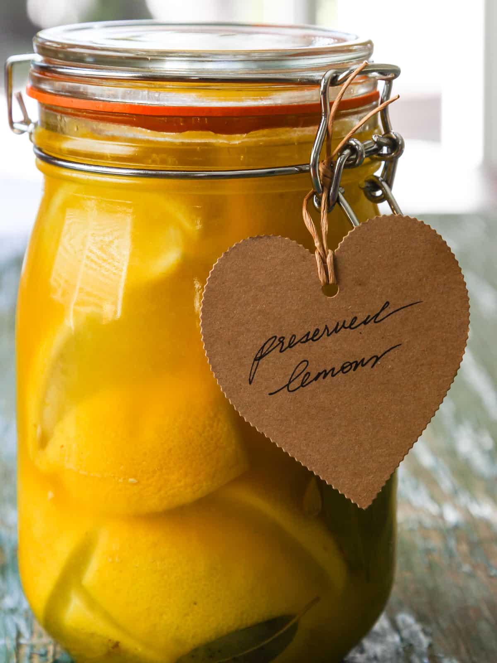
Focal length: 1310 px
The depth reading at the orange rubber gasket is 0.347 m.
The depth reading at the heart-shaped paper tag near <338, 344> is 0.349 m.
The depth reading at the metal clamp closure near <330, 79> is 0.345 m.
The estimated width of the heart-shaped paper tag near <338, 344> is 0.069 m.
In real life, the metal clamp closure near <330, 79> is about 0.108 m long.
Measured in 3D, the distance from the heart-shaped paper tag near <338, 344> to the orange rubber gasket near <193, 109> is 0.074 m.
